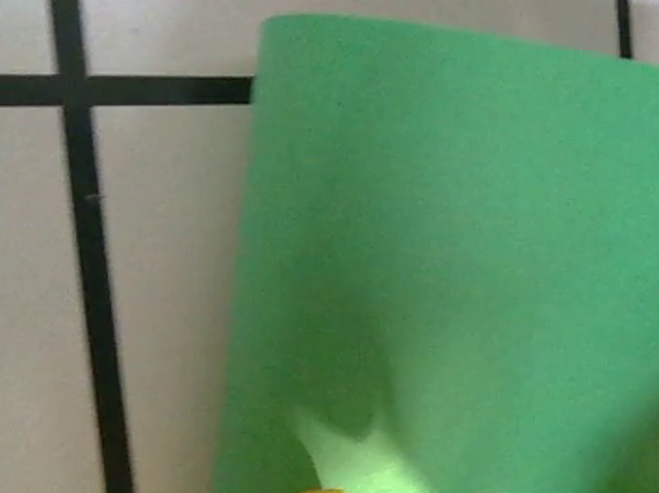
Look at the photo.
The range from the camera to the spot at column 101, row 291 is 10 centimeters.
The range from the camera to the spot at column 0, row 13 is 9 centimeters.
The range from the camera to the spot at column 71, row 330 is 10 centimeters.
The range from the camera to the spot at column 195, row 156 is 10 centimeters.
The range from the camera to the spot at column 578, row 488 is 13 centimeters.
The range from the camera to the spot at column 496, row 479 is 12 centimeters.
